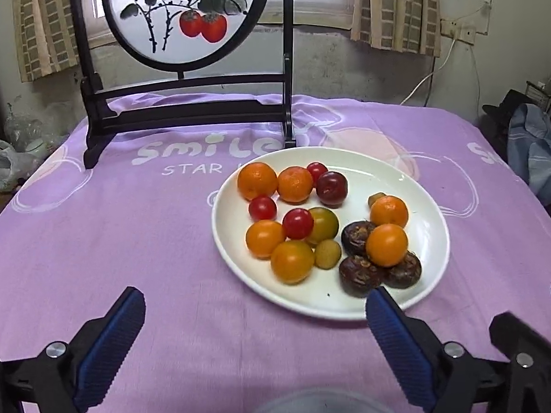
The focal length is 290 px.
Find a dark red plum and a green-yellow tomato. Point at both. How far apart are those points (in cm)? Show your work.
Dark red plum: at (331, 188), depth ≈ 31.5 cm
Green-yellow tomato: at (324, 225), depth ≈ 26.8 cm
Difference across the image ≈ 4.4 cm
Depth difference = 31.5 − 26.8 = 4.7 cm
Straight-line distance = √(difference across the image² + depth difference²) = √(4.4² + 4.7²) = 6.4 cm
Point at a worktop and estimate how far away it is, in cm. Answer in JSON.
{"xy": [120, 233], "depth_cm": 31.2}
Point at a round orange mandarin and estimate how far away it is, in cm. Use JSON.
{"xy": [257, 181], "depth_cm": 31.4}
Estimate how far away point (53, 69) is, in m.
0.76
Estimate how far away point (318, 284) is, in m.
0.25
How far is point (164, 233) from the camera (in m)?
0.31
